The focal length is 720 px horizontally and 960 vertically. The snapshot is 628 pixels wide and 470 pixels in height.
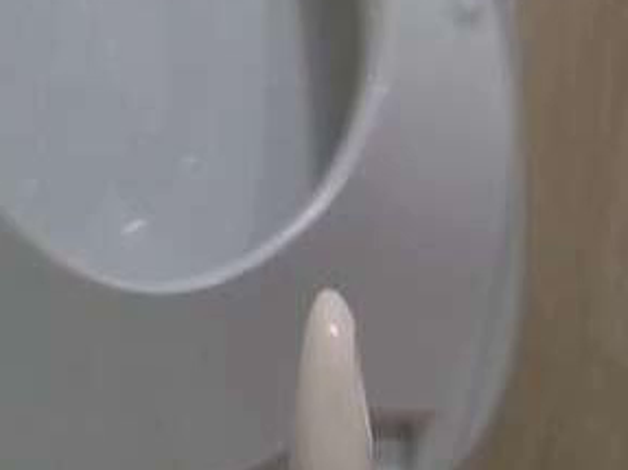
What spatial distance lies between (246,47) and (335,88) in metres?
0.043

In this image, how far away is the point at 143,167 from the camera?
0.291 m

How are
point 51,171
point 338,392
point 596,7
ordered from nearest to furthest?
point 338,392 < point 51,171 < point 596,7

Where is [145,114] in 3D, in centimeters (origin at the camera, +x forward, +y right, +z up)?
(29.3, -7.0, 3.7)

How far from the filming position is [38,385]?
0.228 metres

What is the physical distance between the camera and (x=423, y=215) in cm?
31.3

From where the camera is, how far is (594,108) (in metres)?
0.657

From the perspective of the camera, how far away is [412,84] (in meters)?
0.310

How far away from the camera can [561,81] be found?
27.10 inches

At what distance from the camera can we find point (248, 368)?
27.8 centimetres

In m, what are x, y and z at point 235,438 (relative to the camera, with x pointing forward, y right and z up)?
(0.289, -0.033, -0.063)

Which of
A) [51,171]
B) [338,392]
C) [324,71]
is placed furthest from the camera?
[324,71]

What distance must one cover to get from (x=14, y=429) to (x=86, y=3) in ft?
0.423

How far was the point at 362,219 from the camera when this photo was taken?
294mm

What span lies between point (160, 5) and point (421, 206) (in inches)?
5.02

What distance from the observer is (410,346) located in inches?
12.62

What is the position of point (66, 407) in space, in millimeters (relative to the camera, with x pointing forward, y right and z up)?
(237, -84, -44)

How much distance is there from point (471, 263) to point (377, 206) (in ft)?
0.204

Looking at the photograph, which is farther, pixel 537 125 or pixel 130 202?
pixel 537 125

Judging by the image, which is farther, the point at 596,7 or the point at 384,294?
the point at 596,7

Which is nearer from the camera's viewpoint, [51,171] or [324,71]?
[51,171]

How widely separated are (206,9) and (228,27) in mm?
11

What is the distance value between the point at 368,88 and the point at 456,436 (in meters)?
0.138
